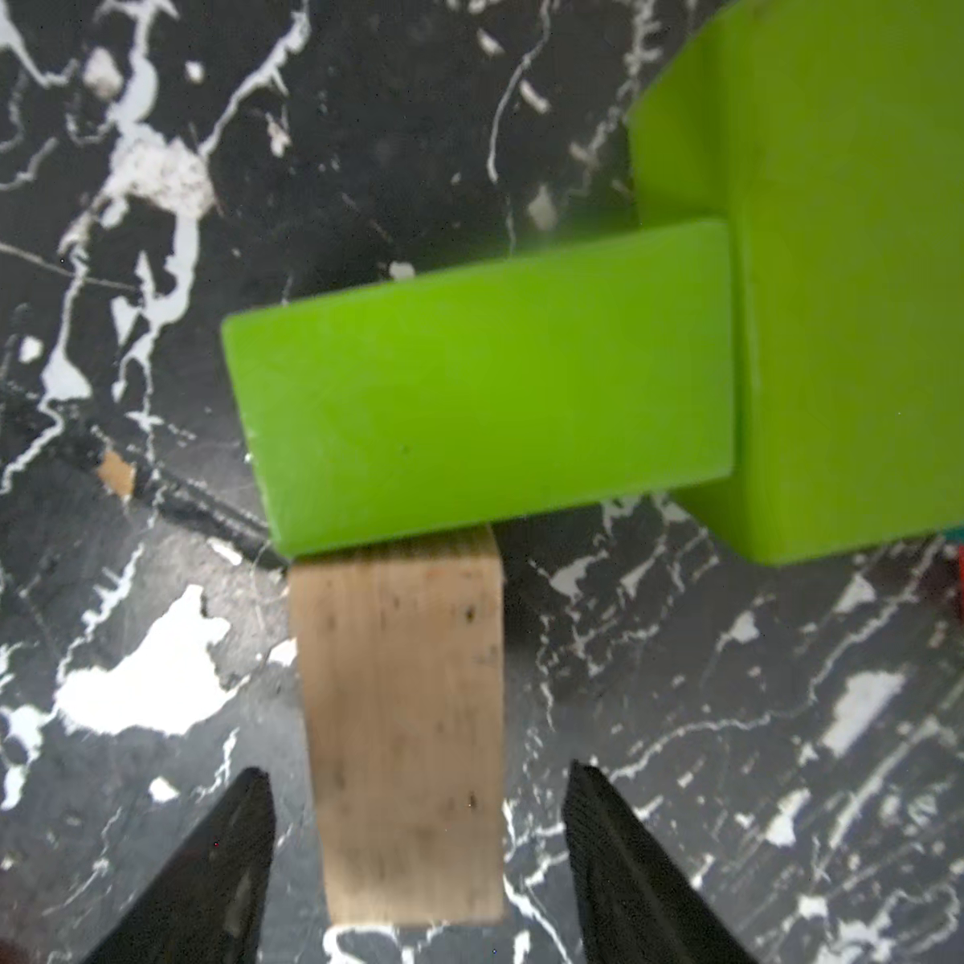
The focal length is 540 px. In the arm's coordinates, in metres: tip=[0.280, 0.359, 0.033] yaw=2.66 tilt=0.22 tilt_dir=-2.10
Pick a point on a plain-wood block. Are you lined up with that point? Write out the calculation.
Plain-wood block: pixel (399, 607)
Where the gripper would land: (454, 800)
Offset right in the picture ≈ -0.009 m
Offset up in the picture ≈ 0.041 m
Picture right, in the arm's axes = (cos(yaw), sin(yaw)) = (cos(2.66), sin(2.66)) = (-0.886, 0.463)
Picture up, in the arm's axes = (-sin(yaw), cos(yaw)) = (-0.463, -0.886)
Move = offset right × picture right + offset up × picture up = -0.009 × (-0.886, 0.463) + 0.041 × (-0.463, -0.886) = (-0.011, -0.040) m
Goal = tip + move = (0.280, 0.359) + (-0.011, -0.040) = (0.269, 0.319) m
Distance to move = √((-0.011)² + (-0.040)²) = 0.041 m
Lined up (within 0.02 m)? 0.041 ≥ 0.02, so no
